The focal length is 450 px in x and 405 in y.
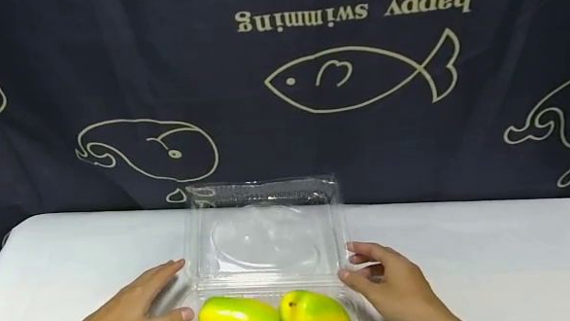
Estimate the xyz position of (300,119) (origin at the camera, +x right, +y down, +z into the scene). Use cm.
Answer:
(1.9, -6.0, 61.2)

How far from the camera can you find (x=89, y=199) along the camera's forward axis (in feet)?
2.47

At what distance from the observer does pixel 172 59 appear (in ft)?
1.74

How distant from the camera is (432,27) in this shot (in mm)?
543

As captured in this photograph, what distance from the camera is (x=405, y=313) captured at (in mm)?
508

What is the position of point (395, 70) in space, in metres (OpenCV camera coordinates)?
(0.131, -0.121, 0.576)

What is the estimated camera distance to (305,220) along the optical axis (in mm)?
695

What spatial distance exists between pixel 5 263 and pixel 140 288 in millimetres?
315

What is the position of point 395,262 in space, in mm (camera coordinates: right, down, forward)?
(127, 133, 562)

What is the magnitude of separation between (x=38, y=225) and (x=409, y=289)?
2.002 feet

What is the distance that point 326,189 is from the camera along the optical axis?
2.243ft

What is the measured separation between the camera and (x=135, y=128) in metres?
0.61

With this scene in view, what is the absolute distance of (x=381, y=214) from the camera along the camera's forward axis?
2.571 ft

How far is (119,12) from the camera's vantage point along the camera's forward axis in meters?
0.48
